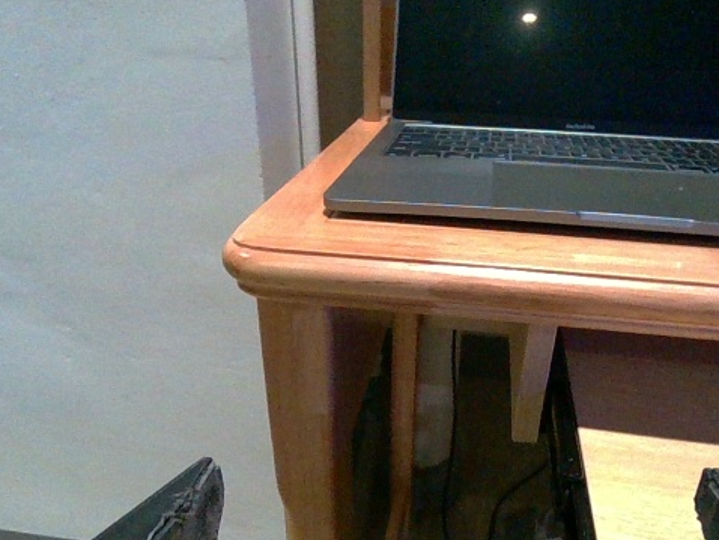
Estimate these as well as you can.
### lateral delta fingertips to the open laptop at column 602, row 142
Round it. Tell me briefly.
Looks like 6 inches to the right.

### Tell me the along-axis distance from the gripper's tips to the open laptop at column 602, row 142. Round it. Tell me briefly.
16 inches more.

